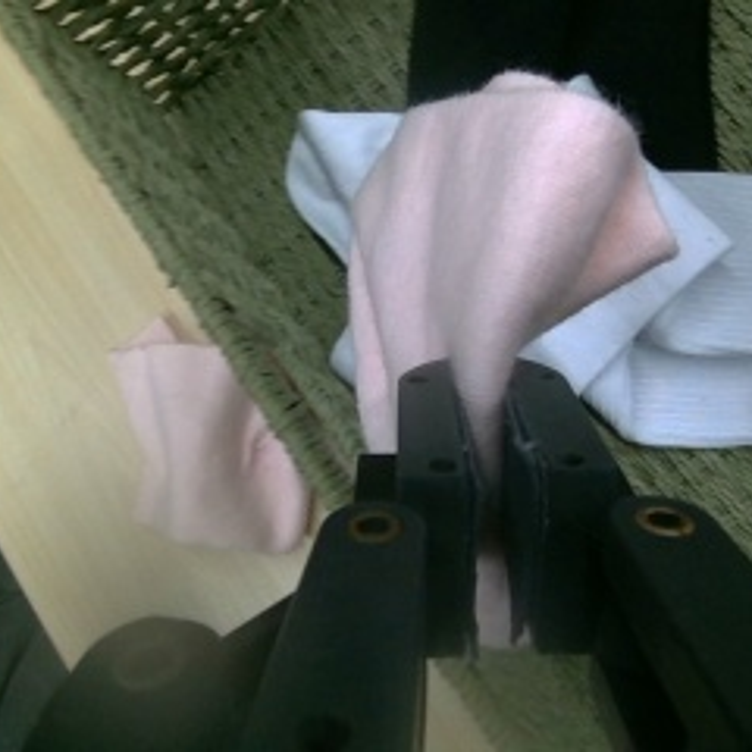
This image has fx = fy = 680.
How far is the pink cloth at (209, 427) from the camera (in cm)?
27.8
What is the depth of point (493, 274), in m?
0.098
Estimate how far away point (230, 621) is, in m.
0.300
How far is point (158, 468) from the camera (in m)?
0.307
